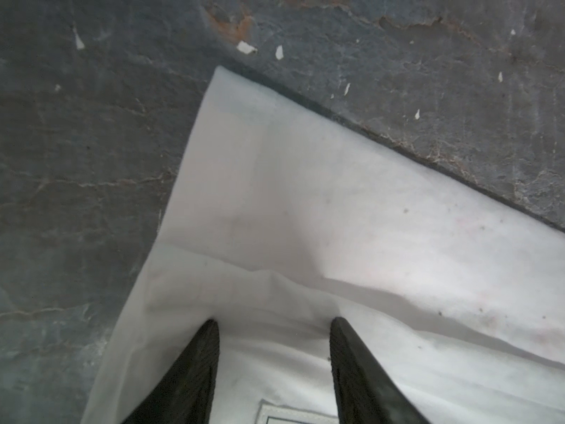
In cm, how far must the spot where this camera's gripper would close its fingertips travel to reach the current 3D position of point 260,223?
4.4

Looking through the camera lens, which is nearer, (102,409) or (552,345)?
(102,409)

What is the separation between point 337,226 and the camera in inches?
4.29

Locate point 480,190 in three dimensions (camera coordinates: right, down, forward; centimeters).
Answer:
(10.6, -1.1, 13.1)

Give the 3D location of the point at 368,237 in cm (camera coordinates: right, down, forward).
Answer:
(4.0, 1.1, 11.3)

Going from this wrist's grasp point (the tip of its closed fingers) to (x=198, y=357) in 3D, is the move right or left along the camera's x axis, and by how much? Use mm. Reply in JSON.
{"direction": "left", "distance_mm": 22}

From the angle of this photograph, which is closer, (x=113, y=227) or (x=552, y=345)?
(x=113, y=227)

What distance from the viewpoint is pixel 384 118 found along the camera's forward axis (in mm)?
113

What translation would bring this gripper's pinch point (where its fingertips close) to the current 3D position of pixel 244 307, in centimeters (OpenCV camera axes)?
(-1.2, -1.1, 0.4)

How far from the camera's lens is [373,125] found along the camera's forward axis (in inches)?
4.38

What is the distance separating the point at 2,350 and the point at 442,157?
0.197 metres

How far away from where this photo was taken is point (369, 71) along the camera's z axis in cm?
10.9

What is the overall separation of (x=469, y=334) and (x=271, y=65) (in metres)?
0.153

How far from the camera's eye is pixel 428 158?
0.121m

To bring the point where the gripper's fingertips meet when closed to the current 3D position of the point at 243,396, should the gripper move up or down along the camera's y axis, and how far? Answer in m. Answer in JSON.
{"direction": "down", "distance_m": 0.026}

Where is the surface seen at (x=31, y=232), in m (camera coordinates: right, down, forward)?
(-0.087, 0.007, 0.079)

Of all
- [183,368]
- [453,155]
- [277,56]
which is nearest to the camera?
[183,368]

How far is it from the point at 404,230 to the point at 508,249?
6.9cm

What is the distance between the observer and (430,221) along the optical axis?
12.2 cm

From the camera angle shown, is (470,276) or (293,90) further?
(470,276)

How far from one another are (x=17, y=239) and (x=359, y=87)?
0.144 meters

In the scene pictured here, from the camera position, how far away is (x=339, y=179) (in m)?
0.108

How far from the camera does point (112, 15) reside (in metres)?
0.081

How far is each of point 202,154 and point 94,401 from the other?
0.316ft

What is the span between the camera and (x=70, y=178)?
8.1 cm

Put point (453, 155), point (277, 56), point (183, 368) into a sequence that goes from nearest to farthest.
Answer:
point (183, 368), point (277, 56), point (453, 155)

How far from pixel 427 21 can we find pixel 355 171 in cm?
7.9
